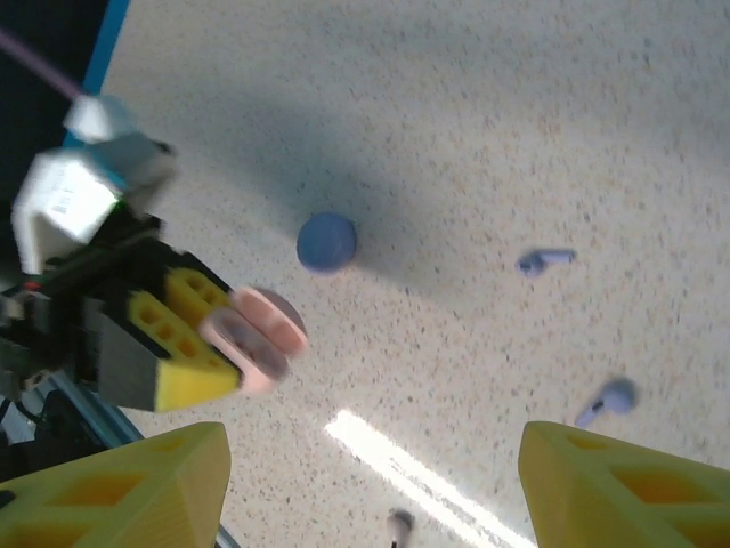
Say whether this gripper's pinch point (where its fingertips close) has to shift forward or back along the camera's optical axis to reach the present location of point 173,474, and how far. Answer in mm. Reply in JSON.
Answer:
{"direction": "back", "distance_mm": 24}

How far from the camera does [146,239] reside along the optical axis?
0.239 metres

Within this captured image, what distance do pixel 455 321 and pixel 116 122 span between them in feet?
0.728

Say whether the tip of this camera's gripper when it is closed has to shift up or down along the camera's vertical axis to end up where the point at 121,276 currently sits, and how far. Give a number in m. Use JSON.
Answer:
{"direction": "up", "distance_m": 0.035}

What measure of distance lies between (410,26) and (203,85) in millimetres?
241

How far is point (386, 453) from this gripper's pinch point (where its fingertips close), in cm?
23.7

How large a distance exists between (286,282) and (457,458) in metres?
0.192

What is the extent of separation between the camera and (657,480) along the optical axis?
69 mm

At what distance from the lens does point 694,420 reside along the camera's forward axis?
0.742 ft

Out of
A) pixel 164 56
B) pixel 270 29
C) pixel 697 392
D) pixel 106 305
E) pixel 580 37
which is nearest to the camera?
pixel 106 305

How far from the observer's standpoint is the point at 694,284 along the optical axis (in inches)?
9.15

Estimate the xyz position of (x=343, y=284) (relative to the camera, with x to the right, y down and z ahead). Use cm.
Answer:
(-1.8, 0.5, 34.7)

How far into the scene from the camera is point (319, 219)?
0.342m

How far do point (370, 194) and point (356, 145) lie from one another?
0.145ft

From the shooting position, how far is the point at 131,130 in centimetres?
20.9

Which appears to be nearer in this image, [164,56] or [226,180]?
[226,180]

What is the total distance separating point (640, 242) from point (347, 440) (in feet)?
0.764

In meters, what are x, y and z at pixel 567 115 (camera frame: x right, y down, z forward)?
(0.125, -0.101, 0.275)

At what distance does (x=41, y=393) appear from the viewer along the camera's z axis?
560 mm

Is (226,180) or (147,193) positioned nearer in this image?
(147,193)

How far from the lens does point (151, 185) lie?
197 mm

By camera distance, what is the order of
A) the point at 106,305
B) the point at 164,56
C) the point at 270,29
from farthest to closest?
the point at 164,56, the point at 270,29, the point at 106,305

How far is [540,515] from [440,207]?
0.248m

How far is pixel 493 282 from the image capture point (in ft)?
0.944

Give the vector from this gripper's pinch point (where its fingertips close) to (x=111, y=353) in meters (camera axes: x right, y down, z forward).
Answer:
(-0.119, 0.000, 0.111)

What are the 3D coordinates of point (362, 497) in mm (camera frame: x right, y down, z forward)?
(-3, 156, 318)

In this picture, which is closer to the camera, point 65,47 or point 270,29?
point 270,29
